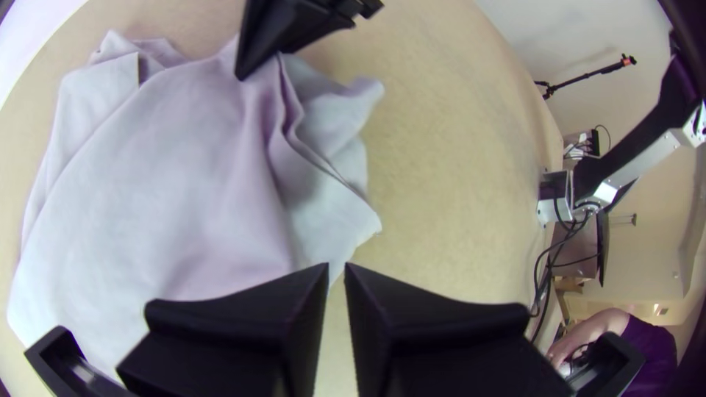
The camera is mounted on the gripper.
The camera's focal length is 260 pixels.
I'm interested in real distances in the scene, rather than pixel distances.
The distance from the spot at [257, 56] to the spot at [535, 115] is 511 millimetres.
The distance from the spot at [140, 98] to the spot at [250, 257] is 138 millimetres.
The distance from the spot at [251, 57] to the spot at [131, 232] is 142 millimetres.
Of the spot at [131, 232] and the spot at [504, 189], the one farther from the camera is the spot at [504, 189].
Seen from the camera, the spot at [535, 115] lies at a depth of 370 millimetres.
